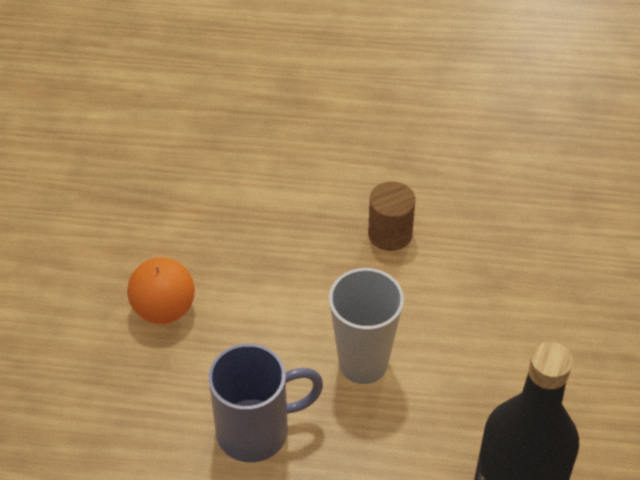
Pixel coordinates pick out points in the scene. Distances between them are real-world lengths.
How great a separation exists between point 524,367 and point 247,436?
11.65 inches

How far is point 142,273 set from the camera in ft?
4.155

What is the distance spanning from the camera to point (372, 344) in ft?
3.895

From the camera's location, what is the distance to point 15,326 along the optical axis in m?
1.300

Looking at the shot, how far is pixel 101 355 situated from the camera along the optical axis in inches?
50.31

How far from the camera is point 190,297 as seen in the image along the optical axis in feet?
4.188

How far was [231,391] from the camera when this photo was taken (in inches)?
47.90

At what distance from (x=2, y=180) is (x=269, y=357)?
43.8 centimetres

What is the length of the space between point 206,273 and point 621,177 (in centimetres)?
47.9

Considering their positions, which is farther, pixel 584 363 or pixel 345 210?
pixel 345 210

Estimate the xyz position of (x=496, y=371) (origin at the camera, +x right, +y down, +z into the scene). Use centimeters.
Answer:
(17.7, 13.2, 126.5)

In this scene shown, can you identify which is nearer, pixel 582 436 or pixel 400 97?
pixel 582 436

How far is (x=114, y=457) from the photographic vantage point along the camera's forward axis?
3.958ft

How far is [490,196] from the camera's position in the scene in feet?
4.615

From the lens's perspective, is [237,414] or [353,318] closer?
[237,414]

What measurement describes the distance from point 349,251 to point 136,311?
0.240 meters

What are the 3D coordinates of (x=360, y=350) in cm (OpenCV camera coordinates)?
(3.8, 10.5, 119.7)
